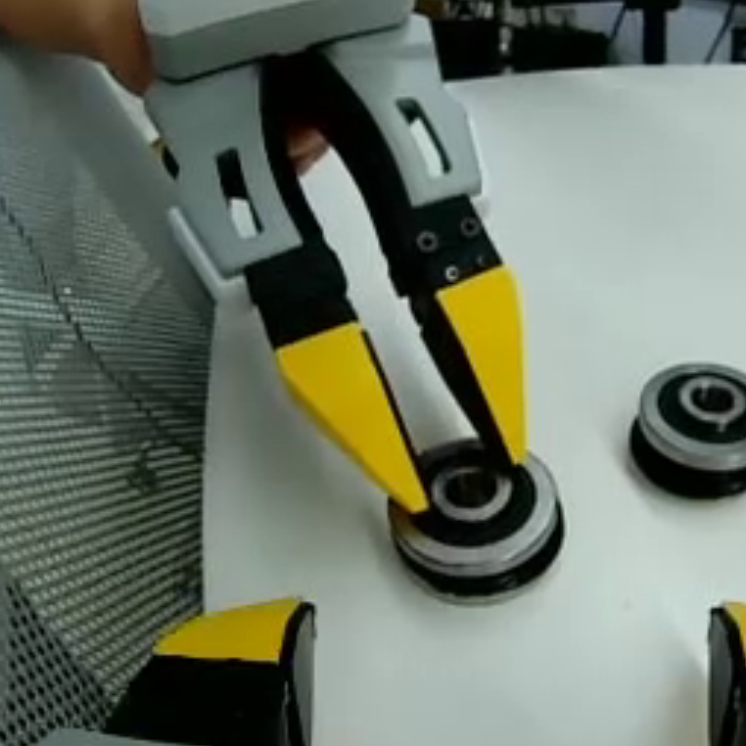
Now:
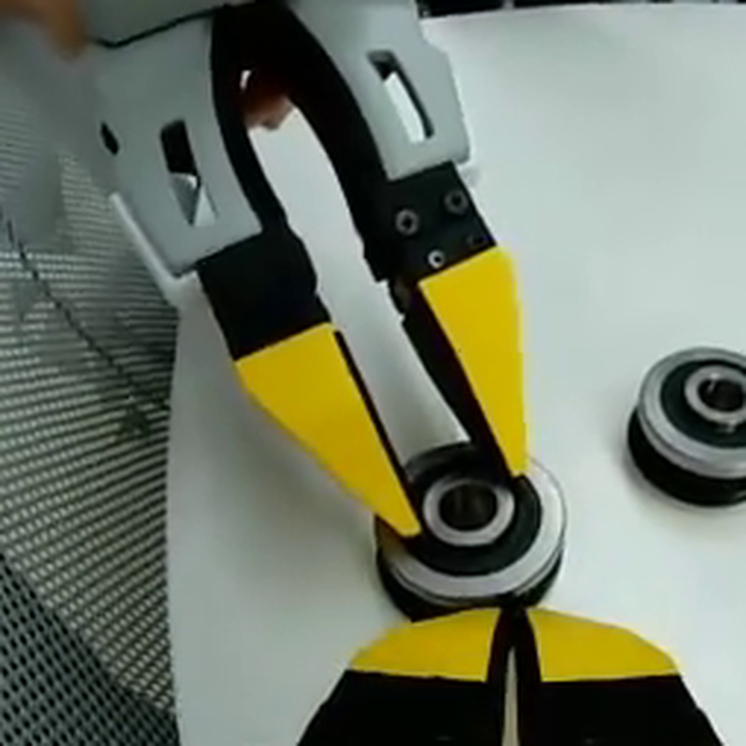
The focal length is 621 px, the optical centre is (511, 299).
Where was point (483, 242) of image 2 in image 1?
[491, 261]
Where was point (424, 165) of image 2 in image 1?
[442, 196]
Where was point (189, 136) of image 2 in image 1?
[240, 162]
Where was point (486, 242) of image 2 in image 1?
[494, 261]
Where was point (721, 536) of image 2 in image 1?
[713, 523]
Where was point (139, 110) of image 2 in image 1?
[198, 137]
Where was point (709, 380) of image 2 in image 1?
[701, 388]
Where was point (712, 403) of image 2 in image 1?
[704, 407]
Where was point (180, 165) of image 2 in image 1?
[231, 187]
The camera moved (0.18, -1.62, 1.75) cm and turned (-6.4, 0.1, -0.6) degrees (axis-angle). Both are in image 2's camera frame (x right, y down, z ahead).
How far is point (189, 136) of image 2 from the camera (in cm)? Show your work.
In image 1: (240, 162)
Lens distortion: too large to triangulate
Depth by eye ≈ 11.5 cm
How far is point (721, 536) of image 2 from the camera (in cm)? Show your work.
In image 1: (713, 523)
Lens distortion: too large to triangulate
Depth by eye ≈ 14.0 cm
